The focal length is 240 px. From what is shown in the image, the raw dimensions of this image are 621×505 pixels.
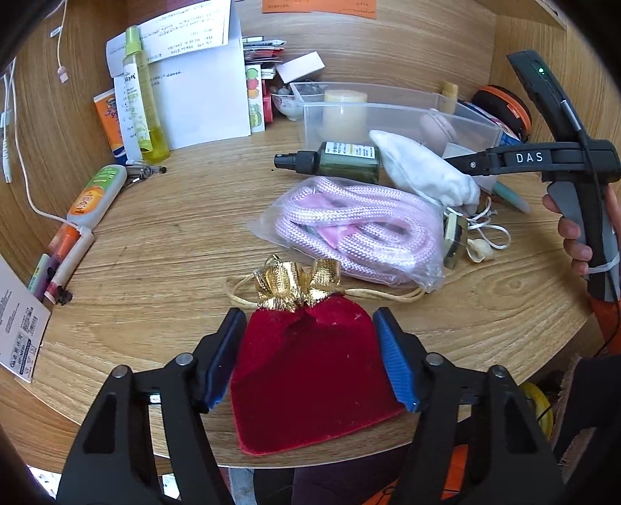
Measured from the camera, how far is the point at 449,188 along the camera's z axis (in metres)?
0.152

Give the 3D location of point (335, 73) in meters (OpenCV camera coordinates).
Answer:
(0.047, -0.337, 0.358)

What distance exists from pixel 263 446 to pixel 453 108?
441 millimetres

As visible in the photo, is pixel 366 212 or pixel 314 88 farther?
pixel 314 88

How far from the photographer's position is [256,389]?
0.291 ft

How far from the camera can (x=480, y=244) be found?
0.473 ft

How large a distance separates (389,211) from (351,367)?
0.333 ft

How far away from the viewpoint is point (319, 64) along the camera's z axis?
290mm

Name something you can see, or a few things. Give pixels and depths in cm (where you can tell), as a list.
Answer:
- dark green spray bottle (334, 161): 18.6 cm
- red velvet pouch (311, 373): 9.4 cm
- tall yellow bottle (142, 101): 20.5 cm
- bagged pink rope (357, 229)

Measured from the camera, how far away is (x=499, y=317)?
12.0 centimetres

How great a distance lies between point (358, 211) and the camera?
148 mm

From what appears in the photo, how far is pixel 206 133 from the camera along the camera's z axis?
30.1 cm

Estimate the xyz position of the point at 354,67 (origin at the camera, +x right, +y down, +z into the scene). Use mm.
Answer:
(84, -352, 352)

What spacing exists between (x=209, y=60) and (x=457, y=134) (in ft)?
1.067

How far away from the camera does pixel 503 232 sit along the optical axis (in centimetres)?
17.9

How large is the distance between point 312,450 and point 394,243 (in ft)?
0.386

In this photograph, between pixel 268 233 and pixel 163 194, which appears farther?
pixel 163 194

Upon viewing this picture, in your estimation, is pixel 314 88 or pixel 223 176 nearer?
pixel 223 176
